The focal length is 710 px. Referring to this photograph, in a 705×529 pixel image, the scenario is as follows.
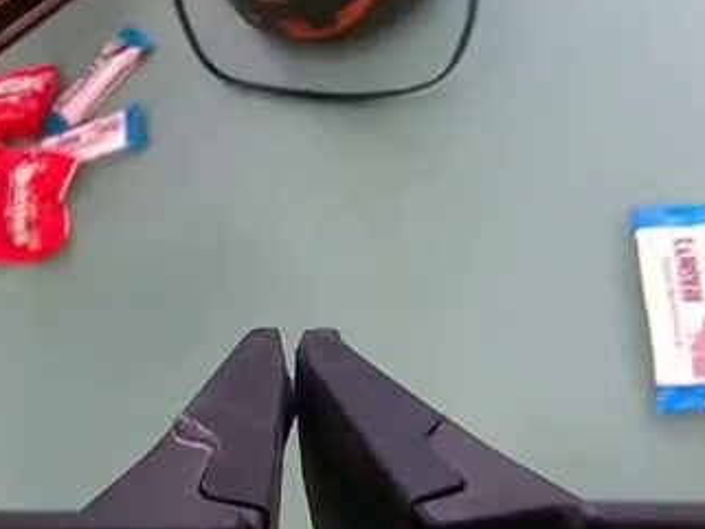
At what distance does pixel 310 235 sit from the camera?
406 mm

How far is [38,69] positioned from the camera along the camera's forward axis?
500mm

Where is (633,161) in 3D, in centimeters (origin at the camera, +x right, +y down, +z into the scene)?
(13.5, -5.1, 37.6)

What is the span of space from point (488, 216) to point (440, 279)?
0.136 feet

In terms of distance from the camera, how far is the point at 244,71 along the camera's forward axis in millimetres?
459

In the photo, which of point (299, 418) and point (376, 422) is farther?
point (299, 418)

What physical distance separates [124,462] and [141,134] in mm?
211

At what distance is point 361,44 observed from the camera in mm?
441

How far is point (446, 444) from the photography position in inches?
2.88

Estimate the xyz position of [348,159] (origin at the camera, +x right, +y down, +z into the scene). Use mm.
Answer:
(-4, -61, 418)

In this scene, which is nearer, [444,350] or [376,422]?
[376,422]

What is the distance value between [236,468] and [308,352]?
1.29 inches

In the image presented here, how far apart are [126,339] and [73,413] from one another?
2.10 inches

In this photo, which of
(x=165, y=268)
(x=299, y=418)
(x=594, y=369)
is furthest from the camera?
(x=165, y=268)

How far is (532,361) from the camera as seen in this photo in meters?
0.355

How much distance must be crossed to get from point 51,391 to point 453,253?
0.812 feet

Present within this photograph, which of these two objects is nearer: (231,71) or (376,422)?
(376,422)

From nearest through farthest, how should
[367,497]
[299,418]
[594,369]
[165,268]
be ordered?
[367,497], [299,418], [594,369], [165,268]

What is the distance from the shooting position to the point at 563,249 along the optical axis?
36.9 centimetres

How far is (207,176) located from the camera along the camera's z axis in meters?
0.439

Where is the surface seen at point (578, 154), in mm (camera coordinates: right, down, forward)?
(112, -56, 384)

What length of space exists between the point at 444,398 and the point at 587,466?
67 millimetres

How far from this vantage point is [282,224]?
413 mm
